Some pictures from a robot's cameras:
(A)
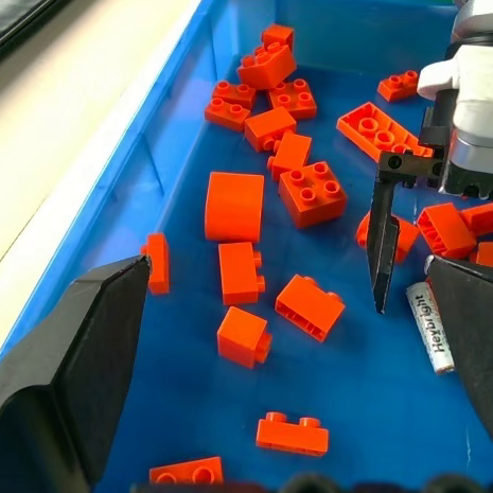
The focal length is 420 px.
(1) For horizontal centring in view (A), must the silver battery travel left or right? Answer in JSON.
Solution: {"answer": "left"}
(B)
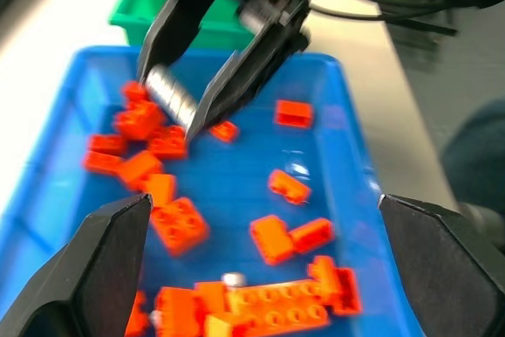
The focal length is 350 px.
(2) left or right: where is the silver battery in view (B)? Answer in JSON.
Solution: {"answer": "left"}
